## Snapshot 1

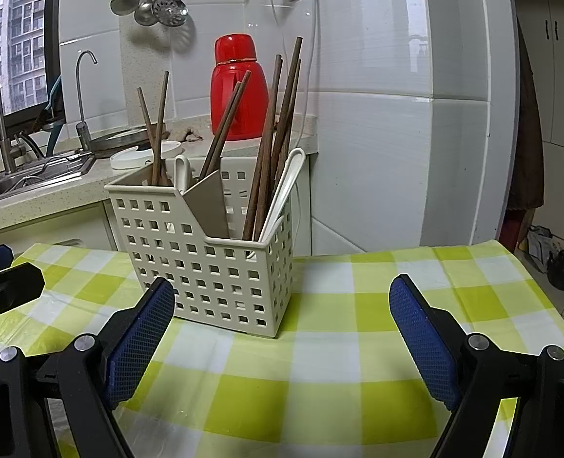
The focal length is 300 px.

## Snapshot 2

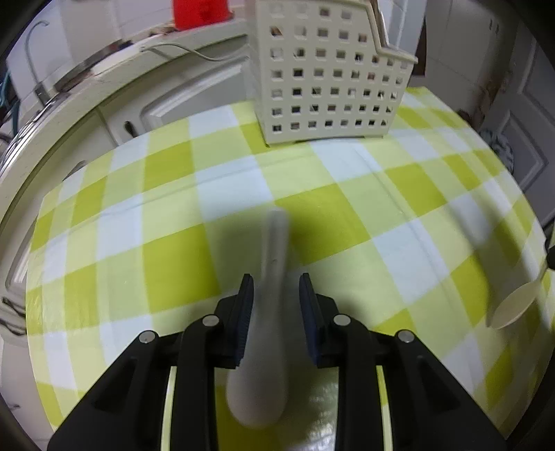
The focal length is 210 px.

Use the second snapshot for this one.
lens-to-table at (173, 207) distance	165 millimeters
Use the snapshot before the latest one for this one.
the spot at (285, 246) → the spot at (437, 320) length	192 millimeters
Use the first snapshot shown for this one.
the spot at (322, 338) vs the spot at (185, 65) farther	the spot at (185, 65)
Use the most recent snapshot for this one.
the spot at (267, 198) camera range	168 millimeters
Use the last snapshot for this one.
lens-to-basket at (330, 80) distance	139 millimeters
